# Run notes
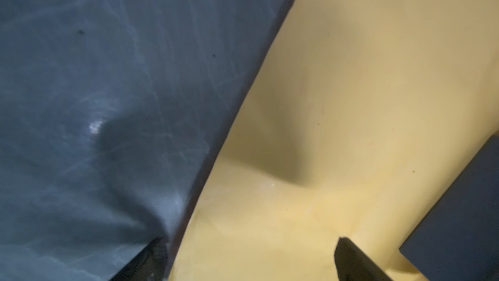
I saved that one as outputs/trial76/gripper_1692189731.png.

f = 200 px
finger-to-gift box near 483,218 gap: 18.8 centimeters
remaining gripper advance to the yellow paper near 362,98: 4.0 centimeters
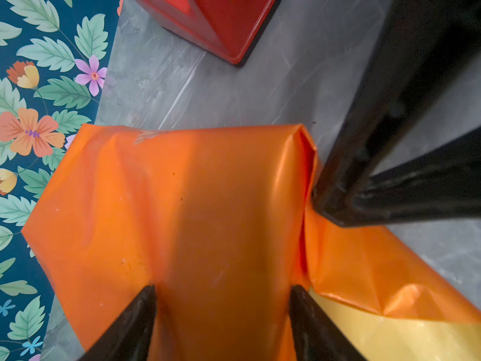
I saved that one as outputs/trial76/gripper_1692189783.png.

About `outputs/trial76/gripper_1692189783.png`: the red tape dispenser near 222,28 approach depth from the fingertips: 11.5 centimeters
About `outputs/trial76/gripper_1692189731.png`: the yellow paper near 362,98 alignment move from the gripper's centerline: right: 5.9 centimeters, up: 5.8 centimeters
